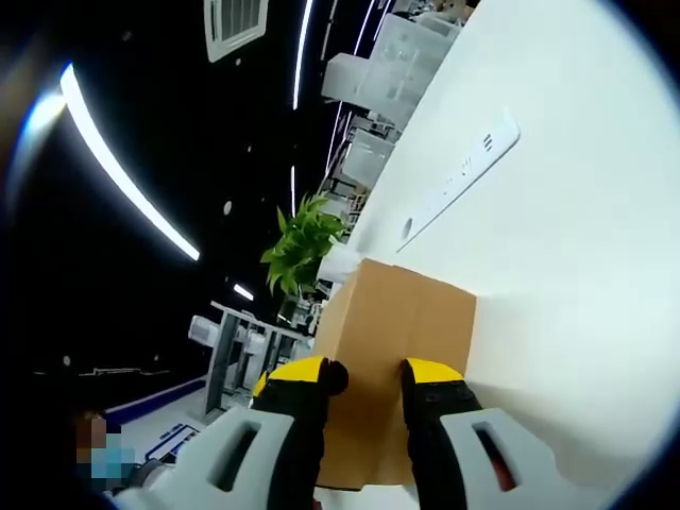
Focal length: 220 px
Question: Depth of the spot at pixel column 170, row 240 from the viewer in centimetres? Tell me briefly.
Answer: 169.1 centimeters.

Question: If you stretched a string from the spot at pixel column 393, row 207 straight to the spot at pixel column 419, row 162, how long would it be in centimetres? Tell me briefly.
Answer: Close to 13.6 centimeters.

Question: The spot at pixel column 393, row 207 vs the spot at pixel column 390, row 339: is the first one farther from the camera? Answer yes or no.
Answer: yes

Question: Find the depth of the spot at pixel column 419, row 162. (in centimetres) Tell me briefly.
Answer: Somewhere near 42.6 centimeters.

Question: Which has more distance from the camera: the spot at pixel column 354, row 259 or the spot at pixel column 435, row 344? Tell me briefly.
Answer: the spot at pixel column 354, row 259

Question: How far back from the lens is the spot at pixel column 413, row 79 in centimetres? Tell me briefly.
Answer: Roughly 60.2 centimeters from the viewpoint.

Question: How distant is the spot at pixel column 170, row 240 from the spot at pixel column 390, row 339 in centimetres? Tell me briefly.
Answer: Roughly 248.2 centimeters in a straight line.

